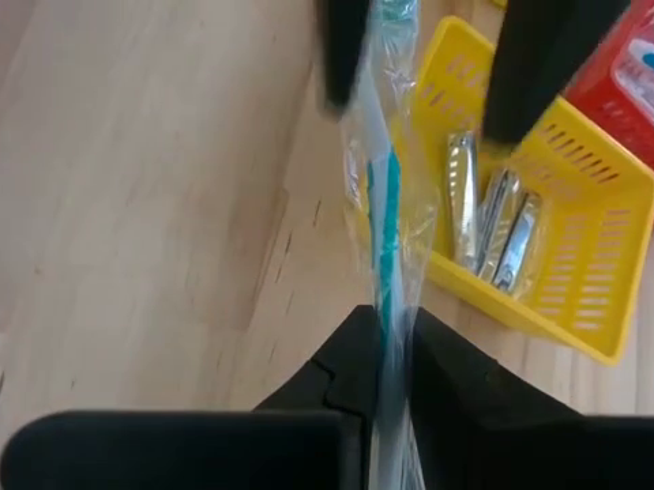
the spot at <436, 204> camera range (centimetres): 24.9
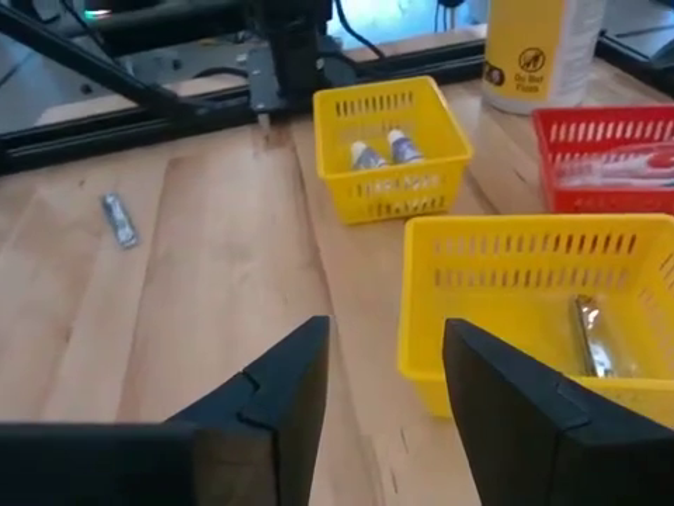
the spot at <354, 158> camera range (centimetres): 41.1
